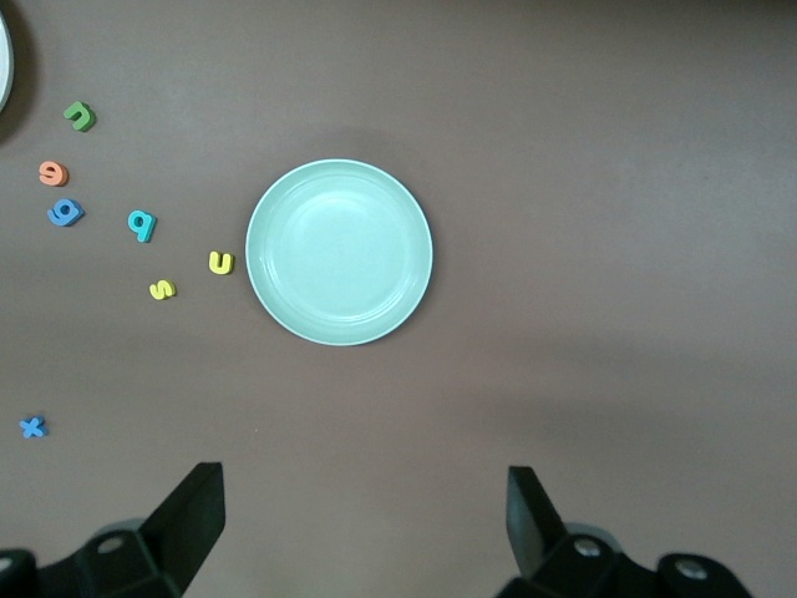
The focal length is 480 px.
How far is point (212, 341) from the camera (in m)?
0.560
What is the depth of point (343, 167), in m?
0.502
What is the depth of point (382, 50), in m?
0.498
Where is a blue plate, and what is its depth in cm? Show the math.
Location: (339, 239)
Edges: (245, 252), (431, 252)
Span in the image = 431 - 245 = 186 px
Physical span: about 19.8 cm
Distance from the camera = focal length * physical span / span in the image = 480 * 19.8 / 186 = 51.1 cm
